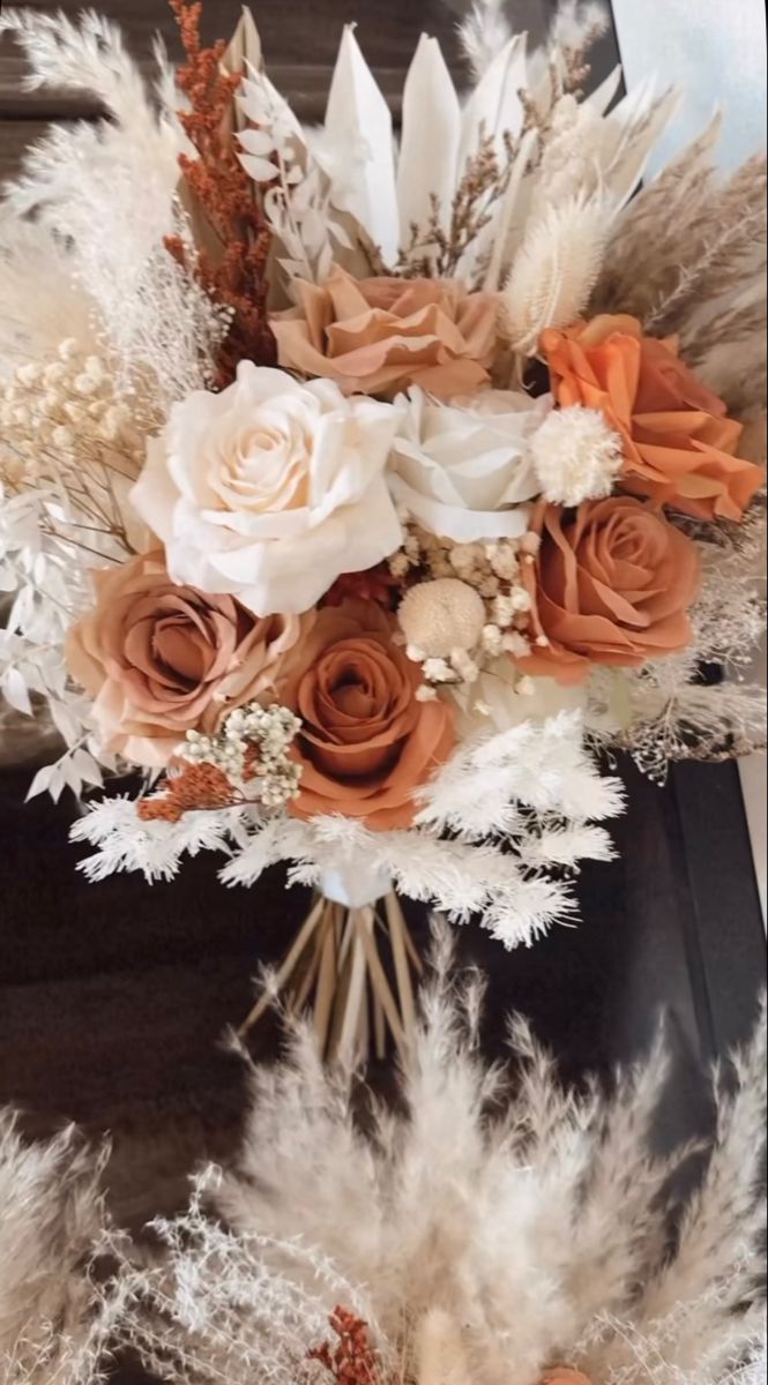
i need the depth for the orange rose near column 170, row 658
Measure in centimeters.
The orange rose near column 170, row 658 sits about 63.5 centimeters away.
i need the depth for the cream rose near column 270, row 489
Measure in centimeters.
The cream rose near column 270, row 489 sits about 60.8 centimeters away.
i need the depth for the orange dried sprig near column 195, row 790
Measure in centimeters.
The orange dried sprig near column 195, row 790 sits about 62.2 centimeters away.
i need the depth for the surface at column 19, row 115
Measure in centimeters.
The surface at column 19, row 115 sits about 72.3 centimeters away.
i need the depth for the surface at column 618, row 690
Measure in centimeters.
The surface at column 618, row 690 sits about 72.1 centimeters away.
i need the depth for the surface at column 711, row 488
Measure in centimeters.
The surface at column 711, row 488 sits about 68.4 centimeters away.
